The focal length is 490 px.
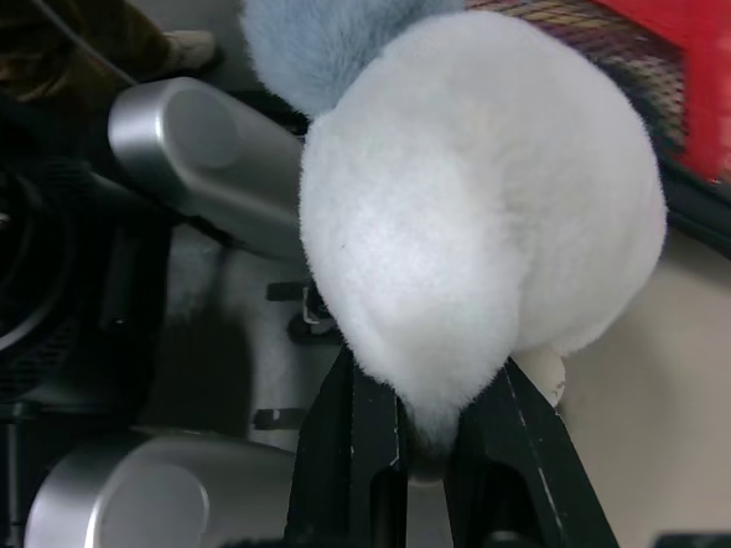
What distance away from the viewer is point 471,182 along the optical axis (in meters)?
0.060

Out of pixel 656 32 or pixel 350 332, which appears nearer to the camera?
pixel 350 332

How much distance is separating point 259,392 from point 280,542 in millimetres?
851

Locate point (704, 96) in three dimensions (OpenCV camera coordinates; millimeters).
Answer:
(113, -60, 165)

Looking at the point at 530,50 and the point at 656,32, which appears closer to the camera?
the point at 530,50

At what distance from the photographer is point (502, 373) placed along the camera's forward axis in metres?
0.072

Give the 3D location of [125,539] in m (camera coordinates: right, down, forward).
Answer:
(-0.113, 0.126, 0.225)

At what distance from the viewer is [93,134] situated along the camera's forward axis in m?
0.310

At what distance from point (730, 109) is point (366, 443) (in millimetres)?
177

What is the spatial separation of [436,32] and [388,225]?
0.030 meters

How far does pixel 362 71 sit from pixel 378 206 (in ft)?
0.075

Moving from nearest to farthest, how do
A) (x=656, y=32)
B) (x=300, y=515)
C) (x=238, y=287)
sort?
(x=300, y=515) → (x=656, y=32) → (x=238, y=287)

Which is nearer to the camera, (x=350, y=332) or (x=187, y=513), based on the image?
(x=350, y=332)

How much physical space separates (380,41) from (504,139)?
25 millimetres

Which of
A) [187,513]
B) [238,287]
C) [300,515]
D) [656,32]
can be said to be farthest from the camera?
[238,287]

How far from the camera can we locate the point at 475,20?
2.74 inches

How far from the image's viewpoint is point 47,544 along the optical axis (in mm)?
216

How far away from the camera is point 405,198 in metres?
0.061

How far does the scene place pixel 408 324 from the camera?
0.063 metres

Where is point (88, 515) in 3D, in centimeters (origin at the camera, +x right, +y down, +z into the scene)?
(-12.8, 11.2, 22.0)

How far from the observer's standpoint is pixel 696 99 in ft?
0.539

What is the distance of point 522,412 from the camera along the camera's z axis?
66 millimetres
